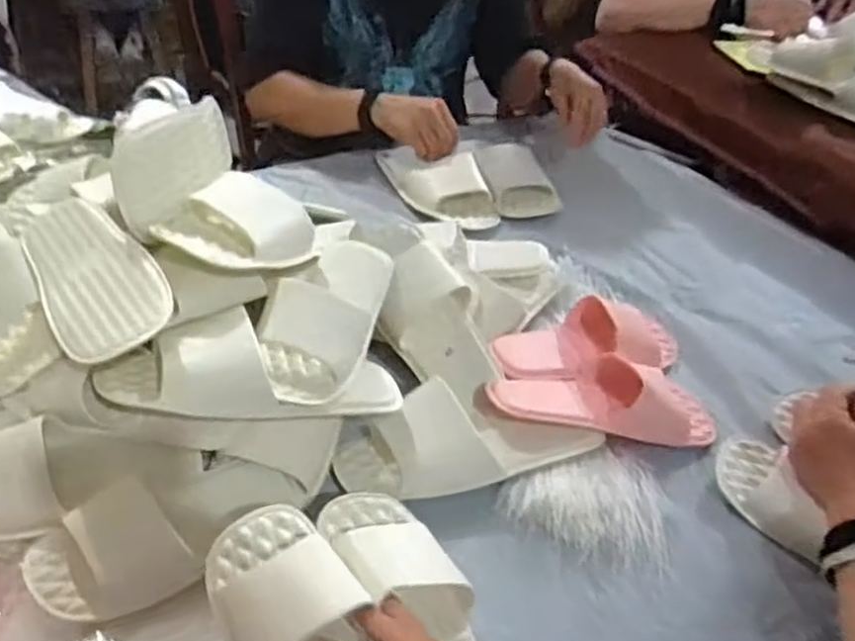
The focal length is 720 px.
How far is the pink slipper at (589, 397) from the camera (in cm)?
74.3
